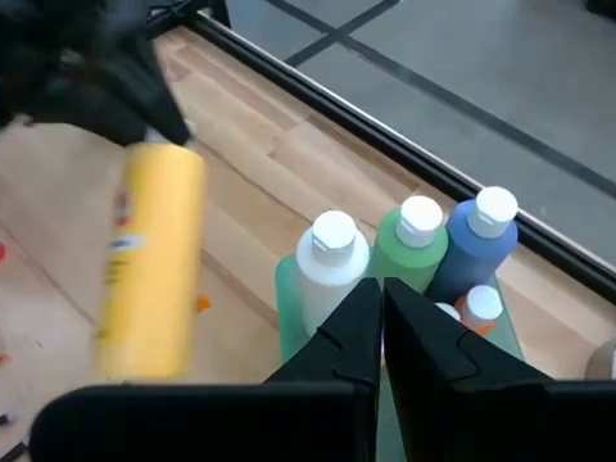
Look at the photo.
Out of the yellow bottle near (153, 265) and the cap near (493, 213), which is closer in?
the yellow bottle
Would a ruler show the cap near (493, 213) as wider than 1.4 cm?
yep
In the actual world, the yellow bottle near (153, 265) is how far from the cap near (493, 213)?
20.7 cm
